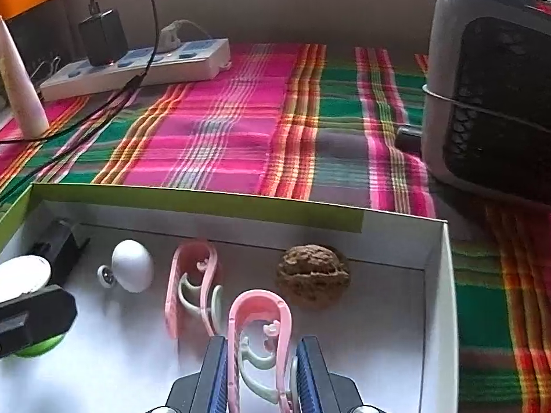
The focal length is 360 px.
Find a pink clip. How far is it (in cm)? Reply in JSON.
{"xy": [195, 257], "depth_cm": 16.6}
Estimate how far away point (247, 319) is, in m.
0.129
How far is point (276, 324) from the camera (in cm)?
12.1
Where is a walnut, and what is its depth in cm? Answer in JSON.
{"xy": [312, 278], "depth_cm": 14.3}
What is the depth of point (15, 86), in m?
0.273
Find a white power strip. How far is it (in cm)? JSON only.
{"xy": [195, 61], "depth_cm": 32.7}
